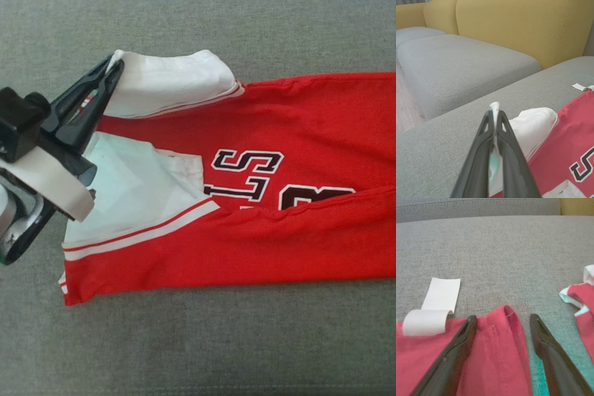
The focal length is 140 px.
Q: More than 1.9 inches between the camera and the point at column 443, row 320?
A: yes
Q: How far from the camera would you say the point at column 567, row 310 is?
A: ~4.2 inches
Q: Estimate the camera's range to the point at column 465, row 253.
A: ~5.8 inches
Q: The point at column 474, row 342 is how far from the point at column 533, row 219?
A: ~7.8 inches
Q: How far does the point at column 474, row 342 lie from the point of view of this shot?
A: ~3.5 inches
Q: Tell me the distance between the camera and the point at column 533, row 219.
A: ~8.1 inches
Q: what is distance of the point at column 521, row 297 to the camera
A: ~4.5 inches
